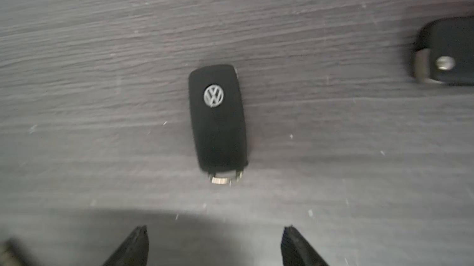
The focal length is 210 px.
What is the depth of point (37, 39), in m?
0.176
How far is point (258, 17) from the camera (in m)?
0.145
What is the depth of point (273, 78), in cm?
14.2
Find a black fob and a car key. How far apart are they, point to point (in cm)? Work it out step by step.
Black fob: pixel (214, 91), depth ~ 13.0 cm
Car key: pixel (473, 44), depth ~ 11.0 cm
Difference across the image ~ 13.7 cm
Depth difference = 13.0 - 11.0 = 2.0 cm
Total distance = sqrt(difference across the image**2 + depth difference**2) = sqrt(13.7**2 + 2.0**2) = 13.8 cm
